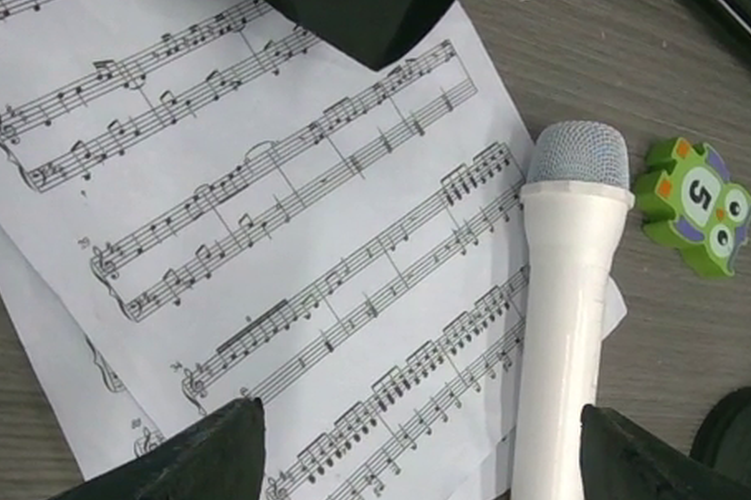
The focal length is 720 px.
1. Numbering the items starting from the image's right edge, which gets number 1, the white microphone or the small green owl tile @ (697, 207)?
the small green owl tile
2. Say the white microphone is blown leftward. Does it drift toward the edge or the middle of the image?
the middle
